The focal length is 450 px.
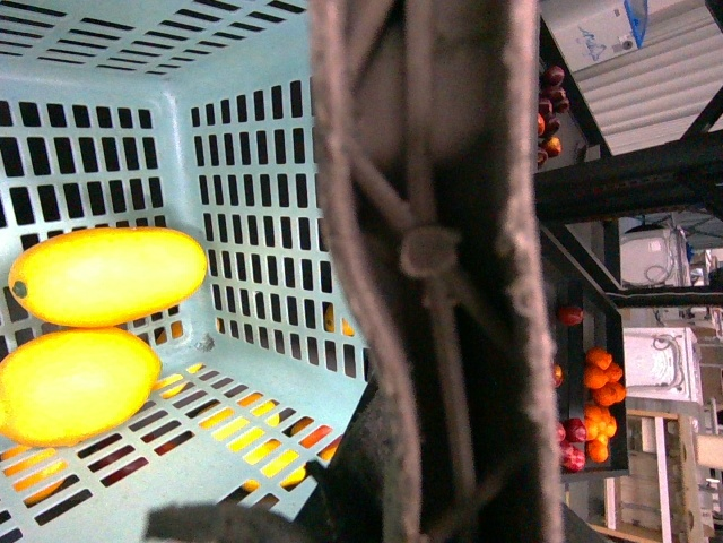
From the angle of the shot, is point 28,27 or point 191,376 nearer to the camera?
point 28,27

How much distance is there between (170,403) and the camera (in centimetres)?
29.2

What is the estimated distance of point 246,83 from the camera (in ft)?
0.89

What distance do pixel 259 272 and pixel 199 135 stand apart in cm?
10.2

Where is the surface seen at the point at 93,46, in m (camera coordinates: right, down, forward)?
(-0.136, -0.117, 0.228)

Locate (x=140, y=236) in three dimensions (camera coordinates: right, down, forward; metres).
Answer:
(-0.129, -0.024, 0.263)

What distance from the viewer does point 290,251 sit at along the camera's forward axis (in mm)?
289

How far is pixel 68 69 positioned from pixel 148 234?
4.02 inches

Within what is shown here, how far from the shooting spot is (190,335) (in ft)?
1.14

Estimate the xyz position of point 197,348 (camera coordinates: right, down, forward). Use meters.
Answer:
(-0.125, 0.055, 0.344)

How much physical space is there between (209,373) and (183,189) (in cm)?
13.3

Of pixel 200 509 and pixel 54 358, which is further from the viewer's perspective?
pixel 54 358

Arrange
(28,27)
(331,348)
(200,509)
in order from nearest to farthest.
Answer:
1. (200,509)
2. (28,27)
3. (331,348)

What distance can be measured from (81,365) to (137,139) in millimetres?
150

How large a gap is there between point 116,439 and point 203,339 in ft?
0.33

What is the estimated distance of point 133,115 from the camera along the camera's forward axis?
0.29 m

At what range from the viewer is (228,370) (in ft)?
1.05

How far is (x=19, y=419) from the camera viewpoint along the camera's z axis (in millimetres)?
226

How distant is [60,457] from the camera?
244mm

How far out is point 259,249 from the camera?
30.4 cm

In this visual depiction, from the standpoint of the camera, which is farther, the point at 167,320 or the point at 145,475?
the point at 167,320

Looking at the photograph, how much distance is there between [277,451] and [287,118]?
0.19 meters

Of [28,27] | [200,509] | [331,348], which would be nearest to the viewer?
[200,509]
